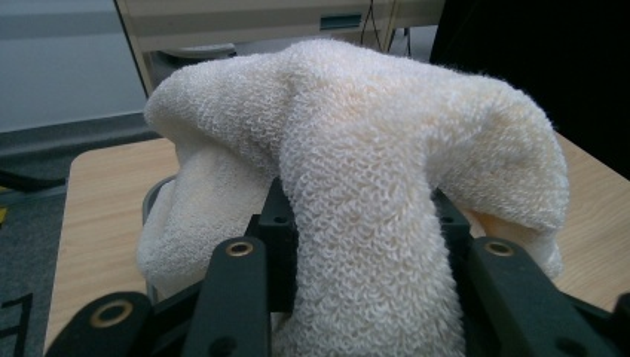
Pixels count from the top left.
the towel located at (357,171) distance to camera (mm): 77
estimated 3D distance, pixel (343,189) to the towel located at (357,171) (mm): 5
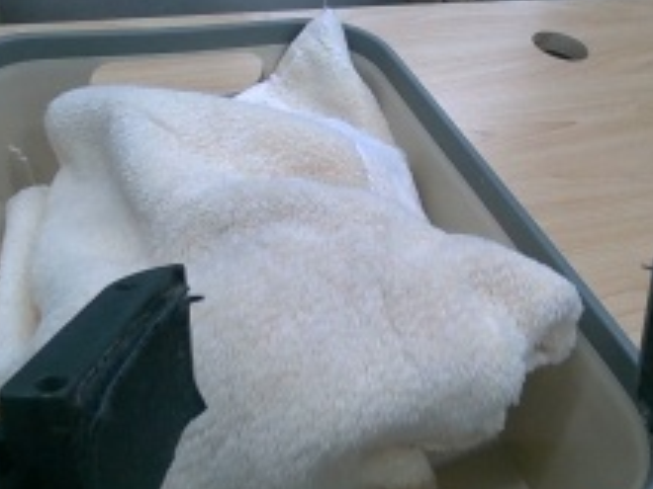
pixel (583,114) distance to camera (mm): 470
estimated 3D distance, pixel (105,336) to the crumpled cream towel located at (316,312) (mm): 94
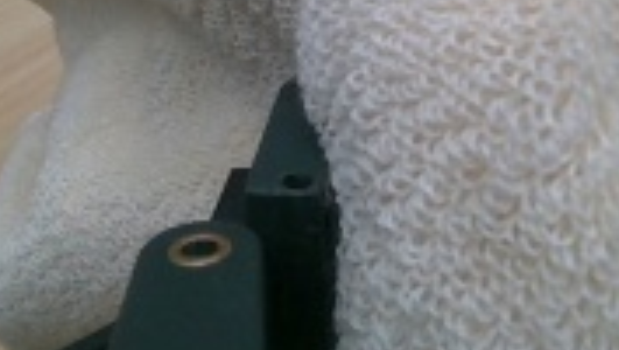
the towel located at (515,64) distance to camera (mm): 74
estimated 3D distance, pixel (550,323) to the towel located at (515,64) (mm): 25
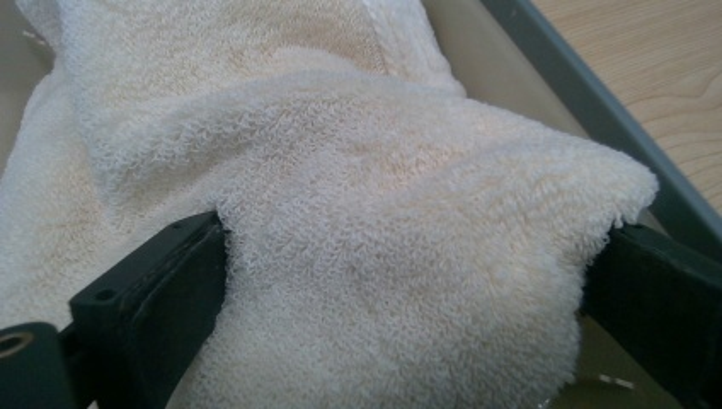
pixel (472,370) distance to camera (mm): 72
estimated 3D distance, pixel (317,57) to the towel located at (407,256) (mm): 76
